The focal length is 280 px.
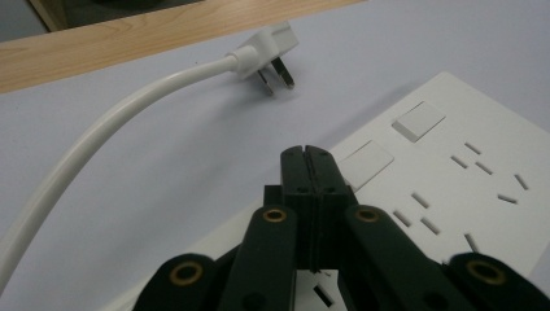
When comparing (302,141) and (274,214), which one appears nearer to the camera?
(274,214)

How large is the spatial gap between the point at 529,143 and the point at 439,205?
6.7 centimetres

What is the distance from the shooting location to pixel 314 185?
81mm

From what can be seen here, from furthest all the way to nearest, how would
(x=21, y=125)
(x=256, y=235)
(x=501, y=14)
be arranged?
(x=501, y=14) > (x=21, y=125) > (x=256, y=235)

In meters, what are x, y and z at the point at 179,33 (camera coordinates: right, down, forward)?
(-0.085, -0.110, 0.251)

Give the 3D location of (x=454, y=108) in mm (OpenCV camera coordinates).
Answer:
(96, -25, 147)

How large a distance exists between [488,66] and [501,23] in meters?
0.07

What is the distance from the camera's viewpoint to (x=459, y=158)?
0.13m

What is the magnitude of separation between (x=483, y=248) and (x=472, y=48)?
0.610 feet

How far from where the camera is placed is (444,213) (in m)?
0.11

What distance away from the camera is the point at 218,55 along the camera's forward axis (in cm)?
20.3

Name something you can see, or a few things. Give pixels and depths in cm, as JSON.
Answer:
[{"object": "white plug", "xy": [270, 55], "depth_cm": 15.7}]

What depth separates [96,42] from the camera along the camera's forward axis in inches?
9.38

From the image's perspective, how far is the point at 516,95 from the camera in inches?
7.58

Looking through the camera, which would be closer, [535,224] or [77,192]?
[535,224]

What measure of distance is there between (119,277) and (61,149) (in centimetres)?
8.2

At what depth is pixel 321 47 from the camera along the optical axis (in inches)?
8.44

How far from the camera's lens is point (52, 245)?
12.3cm
